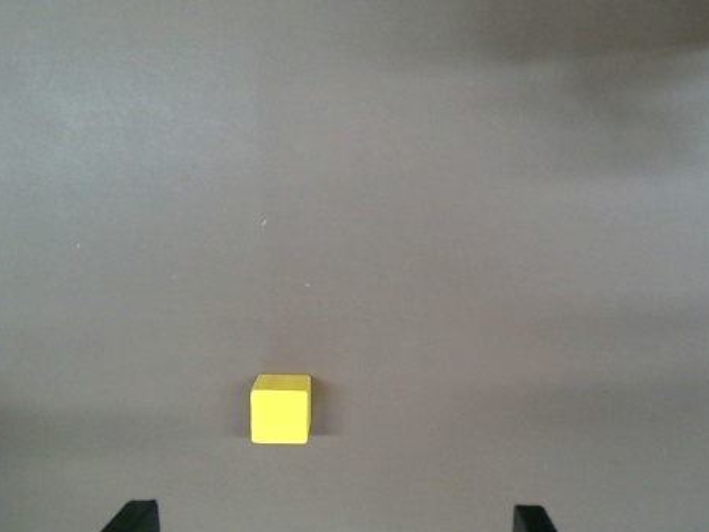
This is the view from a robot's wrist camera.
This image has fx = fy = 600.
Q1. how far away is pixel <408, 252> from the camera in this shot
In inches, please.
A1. 21.5 in

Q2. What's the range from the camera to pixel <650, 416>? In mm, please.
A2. 556 mm

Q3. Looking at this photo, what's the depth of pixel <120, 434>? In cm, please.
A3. 58.5 cm

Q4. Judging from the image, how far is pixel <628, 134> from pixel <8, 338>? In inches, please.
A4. 23.6 in

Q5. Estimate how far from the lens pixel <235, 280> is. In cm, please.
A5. 55.8 cm

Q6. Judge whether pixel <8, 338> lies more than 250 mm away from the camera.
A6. Yep

